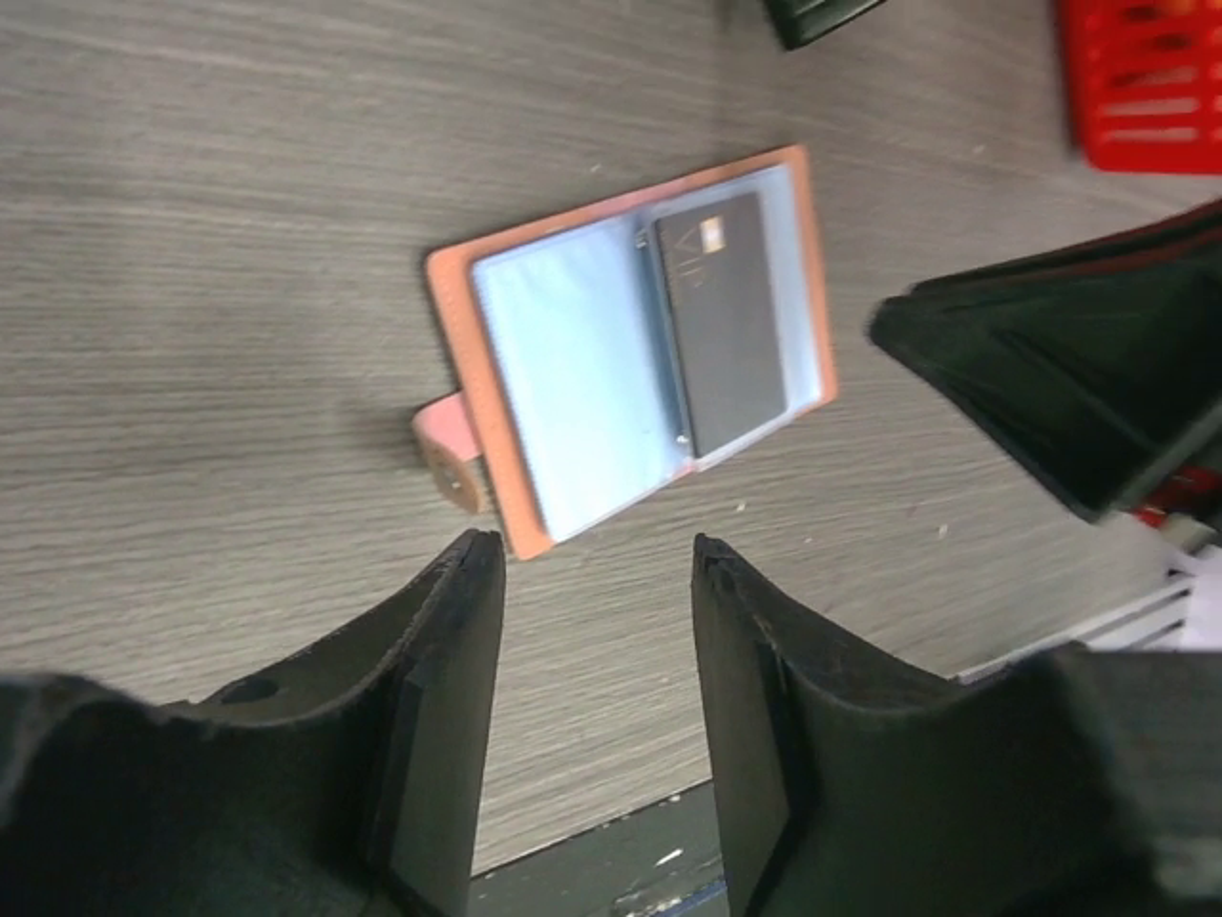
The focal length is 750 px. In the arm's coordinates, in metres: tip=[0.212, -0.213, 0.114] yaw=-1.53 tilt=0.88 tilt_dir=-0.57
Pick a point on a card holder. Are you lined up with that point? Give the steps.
Card holder: pixel (638, 344)
Going straight down, the gripper lands at: (447, 487)
Gap right in the image ≈ 0.077 m
Gap up in the image ≈ 0.037 m
Image right, in the arm's axes = (cos(yaw), sin(yaw)) = (cos(-1.53), sin(-1.53)) = (0.041, -0.999)
Image up, in the arm's axes = (-sin(yaw), cos(yaw)) = (0.999, 0.041)
Move = gap right × image right + gap up × image up = 0.077 × (0.041, -0.999) + 0.037 × (0.999, 0.041) = (0.040, -0.075) m
Goal = tip + move = (0.212, -0.213) + (0.040, -0.075) = (0.252, -0.288) m
Length of the move = √(0.040² + (-0.075)²) = 0.085 m
Lined up (within 0.02 m)? 0.085 ≥ 0.02, so no
